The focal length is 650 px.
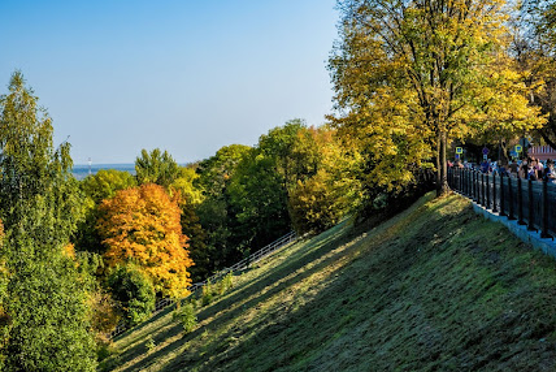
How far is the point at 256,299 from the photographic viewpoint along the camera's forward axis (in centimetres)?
2554

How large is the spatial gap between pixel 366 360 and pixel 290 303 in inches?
365

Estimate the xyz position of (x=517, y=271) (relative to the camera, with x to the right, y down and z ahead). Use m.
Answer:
(4.37, 1.56, 11.63)

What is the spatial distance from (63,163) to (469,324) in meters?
23.4

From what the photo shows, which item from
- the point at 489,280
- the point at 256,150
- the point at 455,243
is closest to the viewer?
the point at 489,280

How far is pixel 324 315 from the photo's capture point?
17962 mm

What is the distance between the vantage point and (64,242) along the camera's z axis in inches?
1161

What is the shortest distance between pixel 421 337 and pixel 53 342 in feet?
64.2

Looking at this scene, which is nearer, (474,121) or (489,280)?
(489,280)

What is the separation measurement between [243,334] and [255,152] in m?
59.2

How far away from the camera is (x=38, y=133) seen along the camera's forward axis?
96.6 ft

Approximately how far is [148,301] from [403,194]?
21654 millimetres

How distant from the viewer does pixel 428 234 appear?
66.4 ft

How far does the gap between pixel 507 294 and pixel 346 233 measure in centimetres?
2333

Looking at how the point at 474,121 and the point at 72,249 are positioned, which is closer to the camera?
the point at 474,121

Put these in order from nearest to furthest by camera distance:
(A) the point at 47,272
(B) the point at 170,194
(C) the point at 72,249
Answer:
(A) the point at 47,272
(C) the point at 72,249
(B) the point at 170,194

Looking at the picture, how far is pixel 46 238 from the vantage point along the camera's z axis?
28.9 m

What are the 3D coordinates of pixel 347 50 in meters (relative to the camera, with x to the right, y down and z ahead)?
(2.88, -5.63, 26.64)

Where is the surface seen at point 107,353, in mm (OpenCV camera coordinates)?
(-7911, 7763, 31422)

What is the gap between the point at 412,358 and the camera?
10440 millimetres

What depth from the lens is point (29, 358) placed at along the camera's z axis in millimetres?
26485

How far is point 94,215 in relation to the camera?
61009 millimetres
